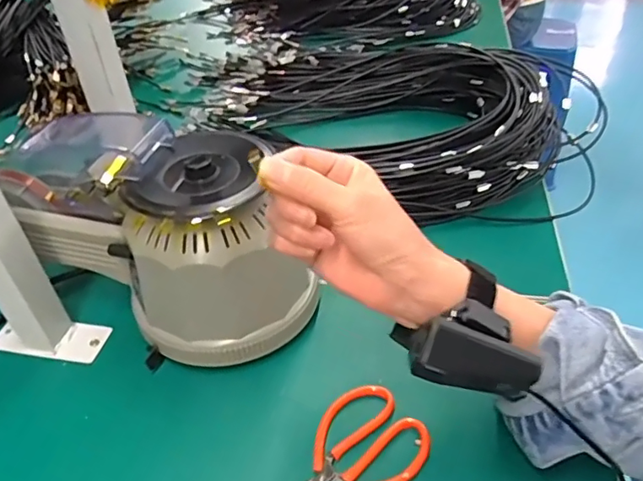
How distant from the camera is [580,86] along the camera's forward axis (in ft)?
2.08

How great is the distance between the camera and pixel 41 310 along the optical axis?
435 millimetres

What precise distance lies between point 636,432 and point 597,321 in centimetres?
7.1

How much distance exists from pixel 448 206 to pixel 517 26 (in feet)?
4.04

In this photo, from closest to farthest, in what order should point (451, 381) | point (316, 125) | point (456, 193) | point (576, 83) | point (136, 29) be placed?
point (451, 381) < point (456, 193) < point (576, 83) < point (316, 125) < point (136, 29)

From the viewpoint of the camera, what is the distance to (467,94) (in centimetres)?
73.6

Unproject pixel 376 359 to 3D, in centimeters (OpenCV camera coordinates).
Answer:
(4.4, 9.5, 41.9)

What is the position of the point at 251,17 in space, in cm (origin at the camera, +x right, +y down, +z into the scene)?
(-14.0, -45.0, 108.9)

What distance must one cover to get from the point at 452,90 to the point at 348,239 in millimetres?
524

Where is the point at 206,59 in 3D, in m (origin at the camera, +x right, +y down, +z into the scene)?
(-0.198, -0.311, 0.931)

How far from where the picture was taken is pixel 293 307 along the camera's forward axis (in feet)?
1.36

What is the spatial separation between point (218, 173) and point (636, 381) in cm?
31.1

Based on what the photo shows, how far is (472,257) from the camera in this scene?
0.60 meters

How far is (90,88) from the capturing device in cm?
50.6

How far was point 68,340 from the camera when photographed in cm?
47.0

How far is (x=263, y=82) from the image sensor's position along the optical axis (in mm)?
819

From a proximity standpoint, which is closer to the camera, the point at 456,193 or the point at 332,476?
the point at 332,476

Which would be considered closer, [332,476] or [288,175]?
[288,175]

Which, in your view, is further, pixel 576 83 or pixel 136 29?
pixel 136 29

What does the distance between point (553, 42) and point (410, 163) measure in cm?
142.5

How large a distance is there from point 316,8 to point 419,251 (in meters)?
0.84

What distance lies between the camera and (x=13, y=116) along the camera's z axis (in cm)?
78.9

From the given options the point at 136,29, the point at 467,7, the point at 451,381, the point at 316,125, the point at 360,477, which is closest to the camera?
the point at 451,381
